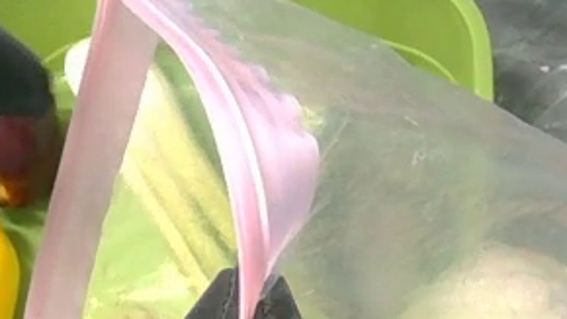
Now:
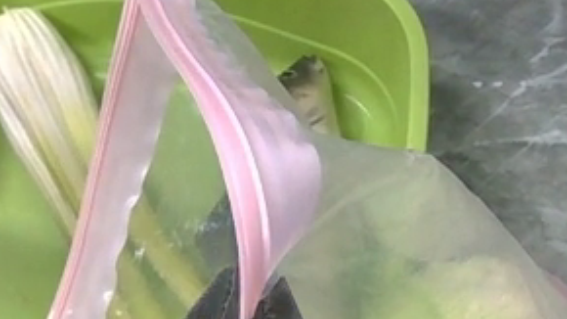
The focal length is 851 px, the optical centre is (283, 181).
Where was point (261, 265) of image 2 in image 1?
moved
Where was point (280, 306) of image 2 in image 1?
on the gripper
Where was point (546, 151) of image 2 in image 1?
out of view
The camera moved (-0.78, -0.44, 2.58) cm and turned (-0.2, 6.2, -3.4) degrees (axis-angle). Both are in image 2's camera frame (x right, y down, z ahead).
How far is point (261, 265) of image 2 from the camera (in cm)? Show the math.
Match in image 1: it moved, so can't triangulate
Estimated depth ≈ 12.2 cm
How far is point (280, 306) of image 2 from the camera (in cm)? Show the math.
Match in image 1: it moves with the camera, so can't triangulate
Estimated depth ≈ 12.1 cm
